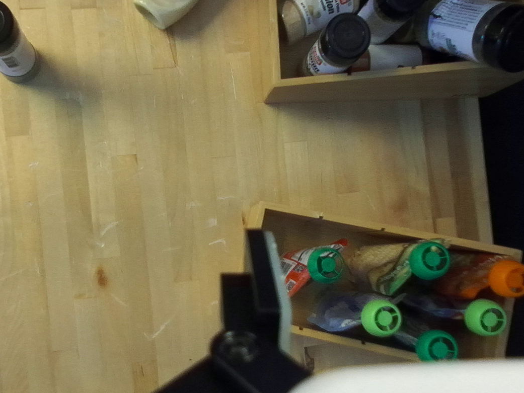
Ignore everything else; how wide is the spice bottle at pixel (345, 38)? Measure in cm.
About 4.2 cm.

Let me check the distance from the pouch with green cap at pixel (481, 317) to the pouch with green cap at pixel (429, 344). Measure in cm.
It comes to 7.9 cm.

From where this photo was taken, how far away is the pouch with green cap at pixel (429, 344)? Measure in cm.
Looks like 52.7 cm.

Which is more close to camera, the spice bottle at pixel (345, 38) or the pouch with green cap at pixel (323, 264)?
The closer one is the spice bottle.

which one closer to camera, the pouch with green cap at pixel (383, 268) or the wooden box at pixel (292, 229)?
Pretty sure it's the pouch with green cap.

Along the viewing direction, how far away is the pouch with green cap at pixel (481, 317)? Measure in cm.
Its depth is about 46.0 cm.

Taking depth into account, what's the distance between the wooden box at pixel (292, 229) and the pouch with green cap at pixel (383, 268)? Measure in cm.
approx 12.0 cm

